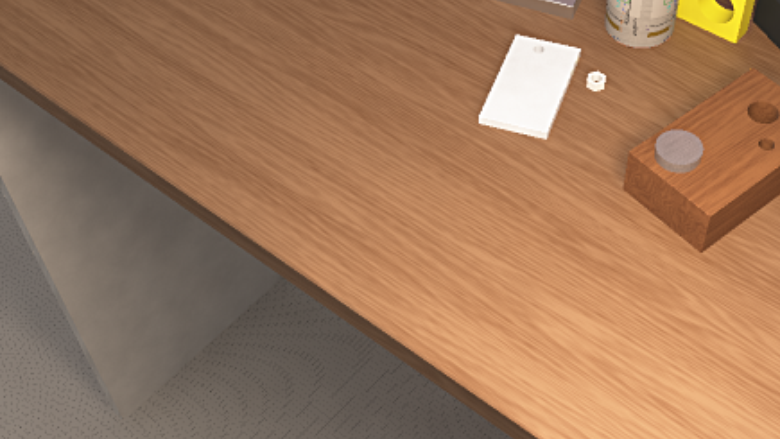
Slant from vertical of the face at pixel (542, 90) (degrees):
90
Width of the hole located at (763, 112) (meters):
0.027
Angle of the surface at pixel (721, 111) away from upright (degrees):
90
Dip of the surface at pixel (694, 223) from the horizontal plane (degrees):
90
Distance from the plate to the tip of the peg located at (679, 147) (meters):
0.010
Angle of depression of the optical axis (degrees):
51
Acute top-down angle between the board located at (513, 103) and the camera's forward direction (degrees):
25
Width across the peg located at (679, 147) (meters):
0.039
